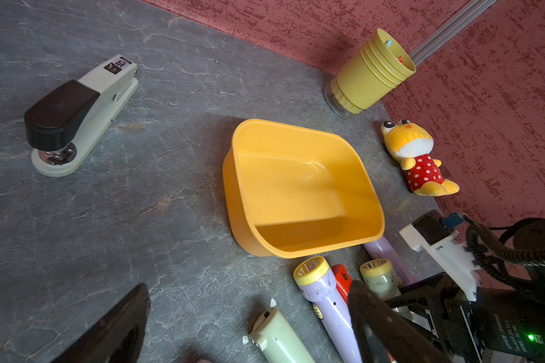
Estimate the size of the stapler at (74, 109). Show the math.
Actual size ≈ 13.8 cm
Endpoints: (33, 165), (114, 56)
Size in the image = √((114 - 33)² + (165 - 56)²) = 136 px
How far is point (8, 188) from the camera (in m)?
0.18
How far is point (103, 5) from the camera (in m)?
0.33
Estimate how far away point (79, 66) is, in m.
0.27
